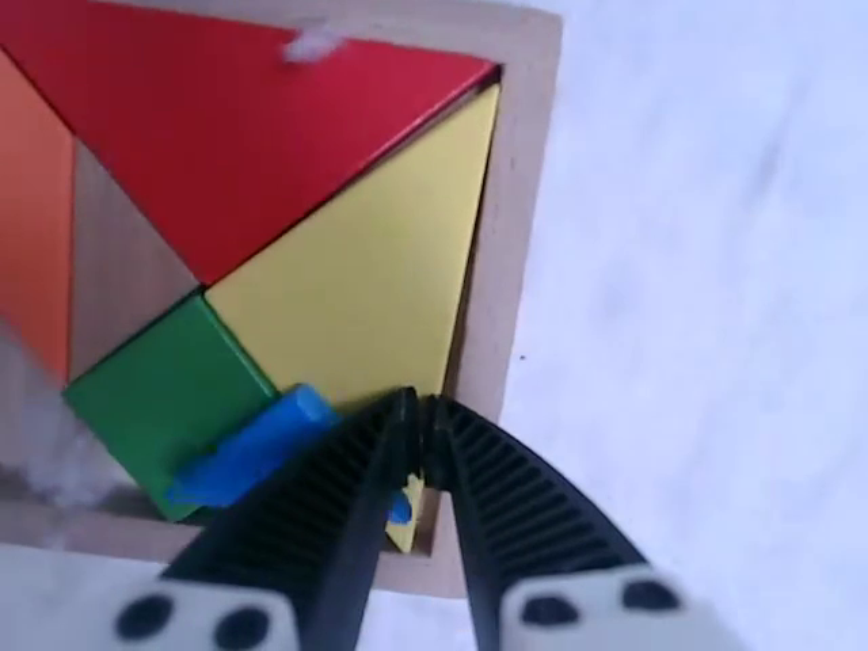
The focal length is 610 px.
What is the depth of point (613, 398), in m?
0.127
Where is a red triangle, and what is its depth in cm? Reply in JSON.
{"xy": [227, 141], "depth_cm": 10.8}
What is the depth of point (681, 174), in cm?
11.7
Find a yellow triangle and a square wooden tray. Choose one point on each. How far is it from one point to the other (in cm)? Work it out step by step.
Yellow triangle: at (345, 308), depth ~ 11.4 cm
Square wooden tray: at (513, 37), depth ~ 10.5 cm
Offset across the image ~ 5.5 cm
Depth offset = 11.4 - 10.5 = 0.9 cm
Distance = sqrt(offset across the image**2 + depth offset**2) = sqrt(5.5**2 + 0.9**2) = 5.6 cm
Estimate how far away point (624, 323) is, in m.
0.123
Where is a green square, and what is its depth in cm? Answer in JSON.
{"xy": [179, 389], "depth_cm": 11.7}
